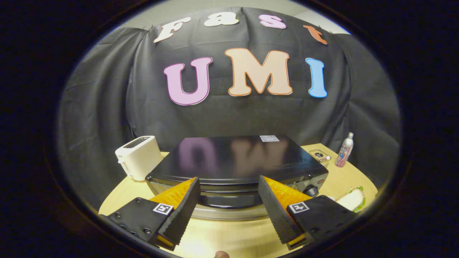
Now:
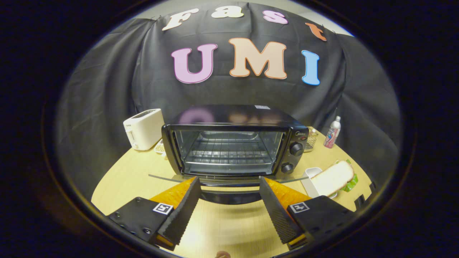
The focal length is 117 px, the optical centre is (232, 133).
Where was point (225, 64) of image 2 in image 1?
[223, 81]
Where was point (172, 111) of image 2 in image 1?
[169, 135]
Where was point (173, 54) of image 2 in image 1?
[165, 71]
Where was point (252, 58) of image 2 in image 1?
[253, 72]
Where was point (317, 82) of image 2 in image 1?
[325, 94]
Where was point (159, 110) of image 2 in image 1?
[153, 138]
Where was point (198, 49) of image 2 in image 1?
[191, 64]
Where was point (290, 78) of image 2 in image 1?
[296, 93]
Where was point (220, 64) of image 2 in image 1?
[217, 81]
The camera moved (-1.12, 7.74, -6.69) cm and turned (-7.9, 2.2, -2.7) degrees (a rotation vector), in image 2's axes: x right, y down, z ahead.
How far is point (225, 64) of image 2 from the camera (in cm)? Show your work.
Same point in image 1: (223, 81)
Lens distortion: too large to triangulate
Depth ≈ 54.9 cm
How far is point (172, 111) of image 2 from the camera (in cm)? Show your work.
Same point in image 1: (169, 135)
Lens distortion: too large to triangulate
Depth ≈ 69.5 cm
